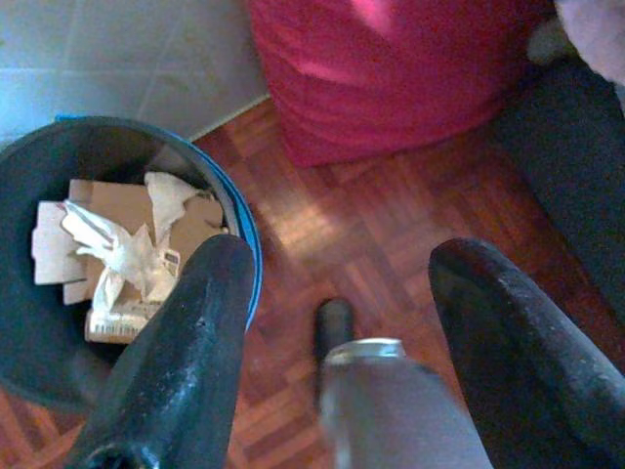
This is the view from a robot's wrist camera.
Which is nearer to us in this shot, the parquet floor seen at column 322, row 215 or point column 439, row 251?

Point column 439, row 251.

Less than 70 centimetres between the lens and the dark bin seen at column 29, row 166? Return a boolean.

True

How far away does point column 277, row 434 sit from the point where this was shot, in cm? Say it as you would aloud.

Sixty-five centimetres.

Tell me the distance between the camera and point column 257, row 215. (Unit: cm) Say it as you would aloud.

Sixty-nine centimetres.

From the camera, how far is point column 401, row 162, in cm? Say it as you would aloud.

Sixty-nine centimetres.

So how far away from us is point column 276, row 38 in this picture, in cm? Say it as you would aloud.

Thirty-eight centimetres.

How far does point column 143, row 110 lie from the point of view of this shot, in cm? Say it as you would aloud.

Fifty-one centimetres.

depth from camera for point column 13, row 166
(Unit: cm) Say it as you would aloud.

Forty-three centimetres.

